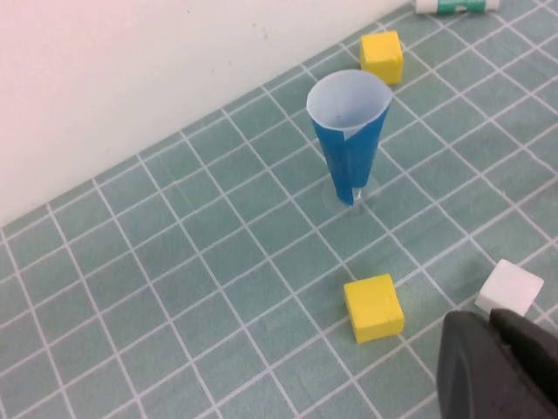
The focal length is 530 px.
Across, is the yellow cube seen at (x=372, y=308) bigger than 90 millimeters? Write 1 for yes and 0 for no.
0
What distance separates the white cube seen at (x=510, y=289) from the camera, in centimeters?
approximately 39.6 centimeters
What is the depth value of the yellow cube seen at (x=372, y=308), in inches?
approximately 15.6 inches
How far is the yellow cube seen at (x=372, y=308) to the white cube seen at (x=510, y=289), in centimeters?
approximately 10.3 centimeters
